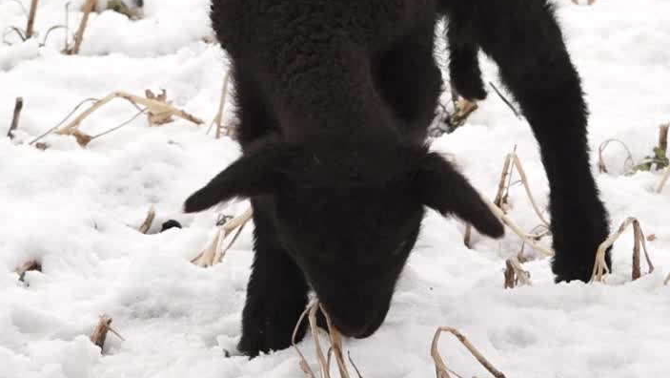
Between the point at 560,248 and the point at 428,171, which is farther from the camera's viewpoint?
the point at 560,248

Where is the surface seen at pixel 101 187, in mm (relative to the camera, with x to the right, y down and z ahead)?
(-1014, -6, 10864)

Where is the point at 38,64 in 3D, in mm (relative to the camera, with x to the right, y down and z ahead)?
(-1525, -640, 12878)

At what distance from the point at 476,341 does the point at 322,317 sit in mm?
628

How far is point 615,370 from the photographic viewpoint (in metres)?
8.14

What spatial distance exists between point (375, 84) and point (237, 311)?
1.24 meters

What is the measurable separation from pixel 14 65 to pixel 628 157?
129 inches

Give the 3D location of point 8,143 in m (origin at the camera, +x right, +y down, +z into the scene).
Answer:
(-1.45, -0.20, 11.10)

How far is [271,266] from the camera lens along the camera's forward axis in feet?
28.6

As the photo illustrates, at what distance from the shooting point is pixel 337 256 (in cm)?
723

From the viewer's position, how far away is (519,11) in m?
9.98

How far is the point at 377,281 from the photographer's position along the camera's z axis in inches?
290

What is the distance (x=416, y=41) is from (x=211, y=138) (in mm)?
3225

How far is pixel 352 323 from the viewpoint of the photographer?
741 centimetres

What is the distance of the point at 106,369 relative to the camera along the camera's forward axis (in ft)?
27.5

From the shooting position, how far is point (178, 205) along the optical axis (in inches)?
426

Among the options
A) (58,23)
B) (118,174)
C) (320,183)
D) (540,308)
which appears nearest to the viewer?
(320,183)

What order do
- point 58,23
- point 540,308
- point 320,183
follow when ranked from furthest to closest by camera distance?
1. point 58,23
2. point 540,308
3. point 320,183

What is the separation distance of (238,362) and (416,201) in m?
1.19

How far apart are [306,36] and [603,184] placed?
3879 mm

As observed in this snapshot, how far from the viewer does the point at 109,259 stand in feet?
32.3

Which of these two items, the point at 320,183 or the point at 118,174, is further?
the point at 118,174
